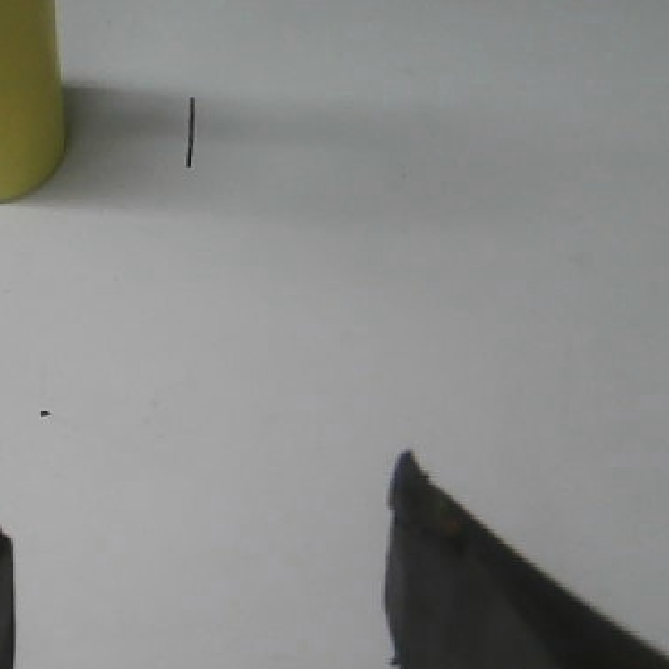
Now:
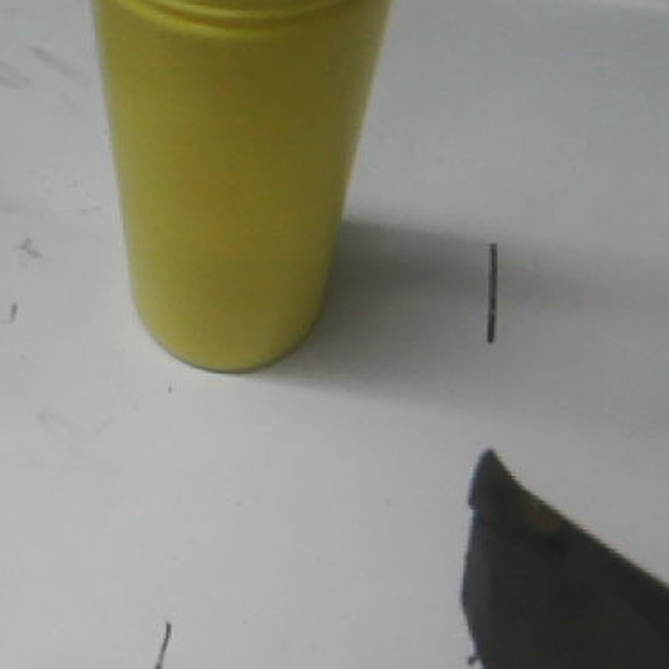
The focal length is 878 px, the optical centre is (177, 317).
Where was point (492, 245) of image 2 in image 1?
[191, 99]
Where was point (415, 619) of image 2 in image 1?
[134, 351]
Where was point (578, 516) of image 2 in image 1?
[245, 275]
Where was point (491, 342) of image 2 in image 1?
[189, 167]
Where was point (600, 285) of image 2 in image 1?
[265, 121]
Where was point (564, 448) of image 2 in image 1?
[237, 232]
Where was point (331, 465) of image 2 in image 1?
[75, 259]
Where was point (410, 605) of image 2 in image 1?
[131, 342]
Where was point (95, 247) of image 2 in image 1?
out of view
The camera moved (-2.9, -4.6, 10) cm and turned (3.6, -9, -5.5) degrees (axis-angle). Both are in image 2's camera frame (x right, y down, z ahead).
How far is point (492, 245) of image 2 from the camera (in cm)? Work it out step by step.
In image 1: (191, 99)
Lens distortion: small
Corrected for the turn = (191, 99) rotated by (-3.6, 9, 5.5) degrees = (348, 163)
Parallax in x = 348 - 492 = -144 px
Pixels from centre = 348 - 177 = 171 px
Depth = (focal length * move right - pixels from centre * move ahead) / parallax = (878 * (-2.9) - 171 * 10) / (-144) = (-2546.2 - 1710) / (-144) = -4256.2 / (-144) = 29.6 cm
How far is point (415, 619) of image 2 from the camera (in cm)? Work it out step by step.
In image 1: (134, 351)
Lens distortion: small
Corrected for the turn = (134, 351) rotated by (-3.6, 9, 5.5) degrees = (266, 409)
Parallax in y = 409 - 619 = -210 px
Pixels from centre = 409 - 317 = 92 px
Depth = (focal length * move down - pixels from centre * move ahead) / parallax = (878 * (-4.6) - 92 * 10) / (-210) = (-4038.8 - 920) / (-210) = -4958.8 / (-210) = 23.6 cm
